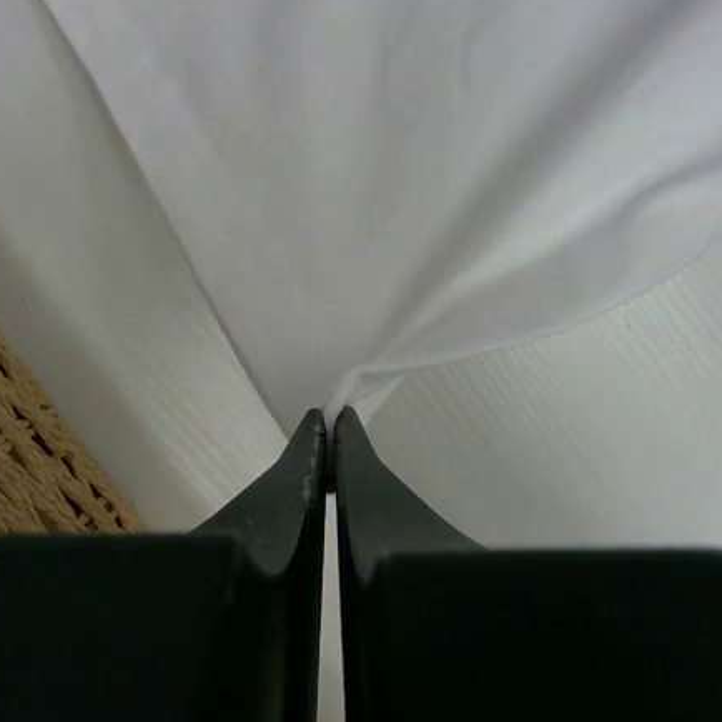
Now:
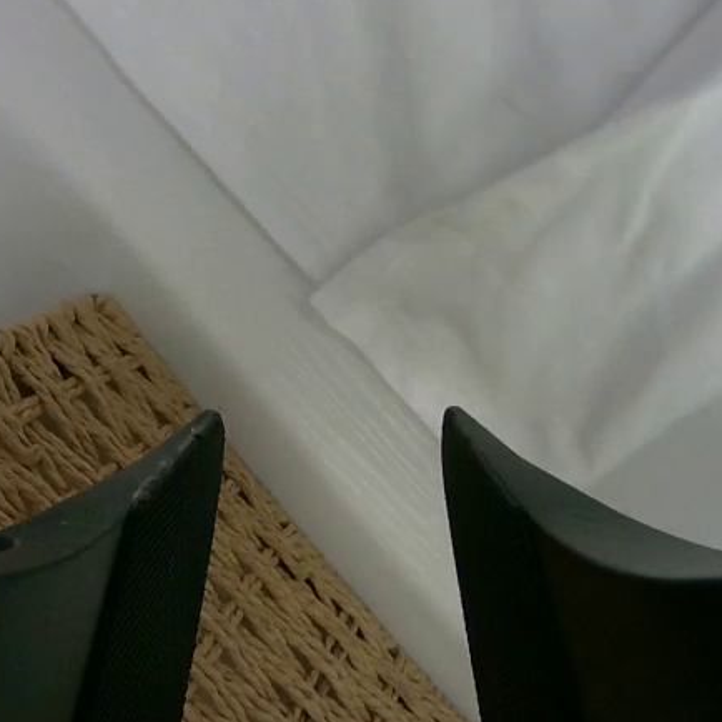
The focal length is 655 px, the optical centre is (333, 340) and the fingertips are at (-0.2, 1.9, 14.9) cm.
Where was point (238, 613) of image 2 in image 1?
out of view
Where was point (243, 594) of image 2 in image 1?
out of view
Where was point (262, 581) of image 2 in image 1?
[12, 444]
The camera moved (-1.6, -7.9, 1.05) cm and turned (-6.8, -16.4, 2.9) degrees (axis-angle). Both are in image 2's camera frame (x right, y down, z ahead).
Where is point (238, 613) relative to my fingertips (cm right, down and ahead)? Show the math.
Match in image 1: out of view, so can't triangulate
Depth by eye ≈ 22.7 cm
Right of the camera = (x - centre x) × depth / focal length = (238 - 333) × 22.7 / 655 = -3.3 cm
Down from the camera = (y - centre y) × depth / focal length = (613 - 340) × 22.7 / 655 = 9.5 cm
Offset = (right, down, depth) - fingertips = (-3.3, 9.5, 22.7) - (-0.2, 1.9, 14.9) = (-3.1, 7.6, 7.8) cm
Between the fingers? no
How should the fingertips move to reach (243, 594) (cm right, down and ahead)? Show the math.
Match in image 1: out of view, so can't triangulate
Depth by eye ≈ 23.3 cm
Right of the camera = (x - centre x) × depth / focal length = (243 - 333) × 23.3 / 655 = -3.2 cm
Down from the camera = (y - centre y) × depth / focal length = (594 - 340) × 23.3 / 655 = 9.0 cm
Offset = (right, down, depth) - fingertips = (-3.2, 9.0, 23.3) - (-0.2, 1.9, 14.9) = (-3.0, 7.1, 8.4) cm
Between the fingers? no
